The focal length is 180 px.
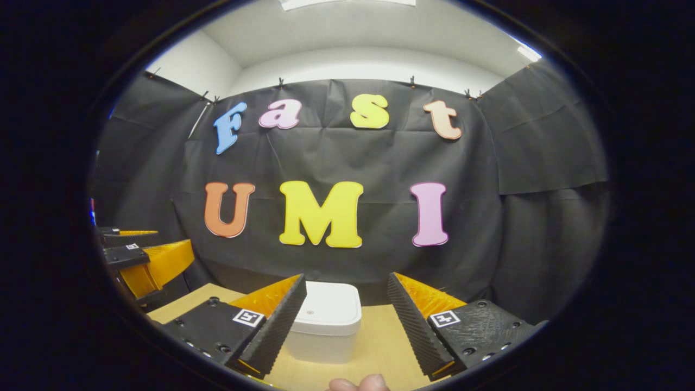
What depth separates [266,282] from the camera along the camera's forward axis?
25.19 inches

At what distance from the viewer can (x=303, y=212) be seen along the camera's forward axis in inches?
27.12

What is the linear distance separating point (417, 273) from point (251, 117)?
120.8 centimetres

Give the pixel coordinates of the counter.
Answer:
(388, 342)

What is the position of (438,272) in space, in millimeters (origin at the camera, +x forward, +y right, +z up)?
(657, 407, -361)

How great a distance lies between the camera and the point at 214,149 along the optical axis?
70.1cm

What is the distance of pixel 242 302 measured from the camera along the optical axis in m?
0.078

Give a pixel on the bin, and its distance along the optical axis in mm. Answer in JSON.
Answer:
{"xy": [324, 326], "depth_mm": 248}

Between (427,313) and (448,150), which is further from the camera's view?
(448,150)

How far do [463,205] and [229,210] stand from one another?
3.476ft

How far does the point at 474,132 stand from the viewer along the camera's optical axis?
65.6cm

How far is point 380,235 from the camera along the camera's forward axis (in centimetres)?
67.7

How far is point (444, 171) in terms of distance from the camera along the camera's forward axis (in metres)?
0.669

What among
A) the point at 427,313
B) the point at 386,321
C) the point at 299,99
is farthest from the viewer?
the point at 299,99

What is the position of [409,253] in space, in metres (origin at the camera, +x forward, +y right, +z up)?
(0.657, 0.249, -0.236)

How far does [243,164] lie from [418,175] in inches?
31.65

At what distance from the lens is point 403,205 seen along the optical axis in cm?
68.6

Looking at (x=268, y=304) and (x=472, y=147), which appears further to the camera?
(x=472, y=147)

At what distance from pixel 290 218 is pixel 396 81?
1.016 metres
